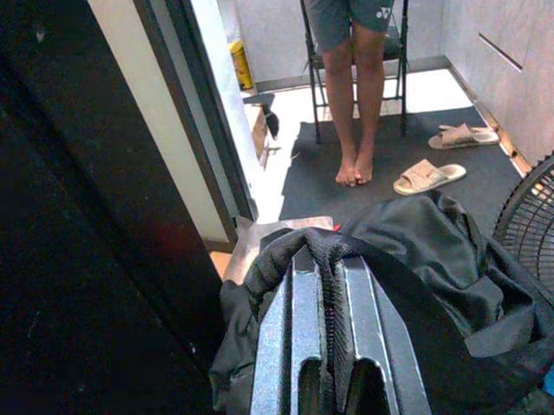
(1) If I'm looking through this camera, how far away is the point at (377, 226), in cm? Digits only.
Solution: 39.3
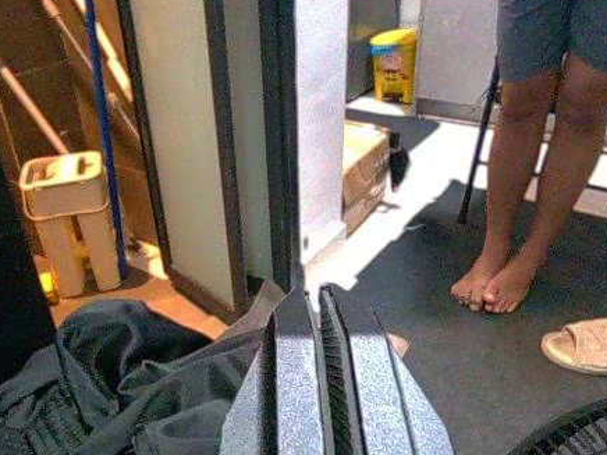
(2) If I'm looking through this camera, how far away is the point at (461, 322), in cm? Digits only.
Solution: 127.1
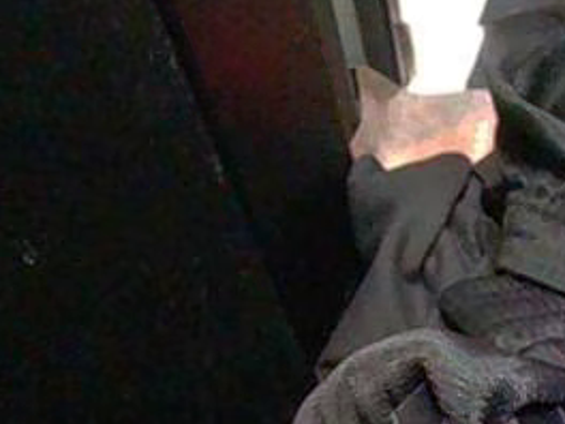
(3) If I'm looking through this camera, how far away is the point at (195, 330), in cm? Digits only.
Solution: 25.3
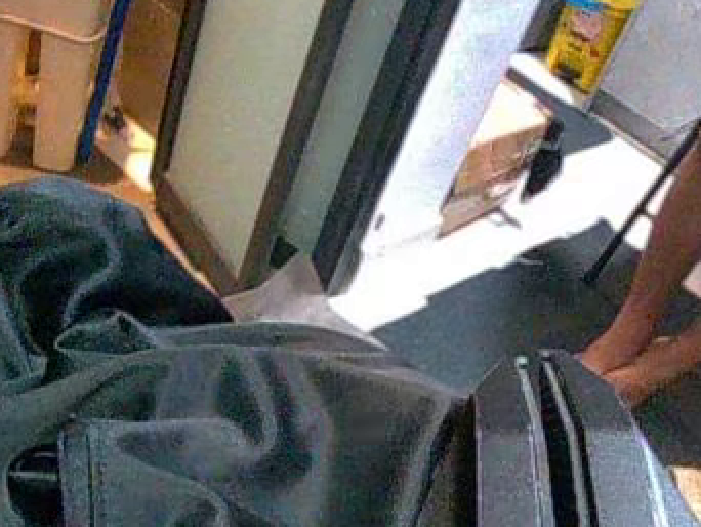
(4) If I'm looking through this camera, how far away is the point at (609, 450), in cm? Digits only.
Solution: 8.0
